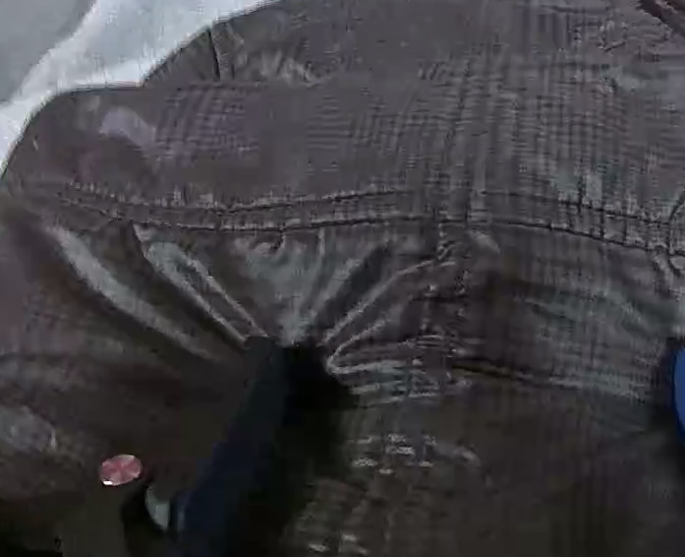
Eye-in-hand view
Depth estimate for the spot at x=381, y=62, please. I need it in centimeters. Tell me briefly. Looks like 17.9 centimeters.
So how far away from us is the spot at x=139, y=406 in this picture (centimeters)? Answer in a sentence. I'd estimate 12.1 centimeters.
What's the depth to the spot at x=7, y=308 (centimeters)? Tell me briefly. Somewhere near 13.6 centimeters.
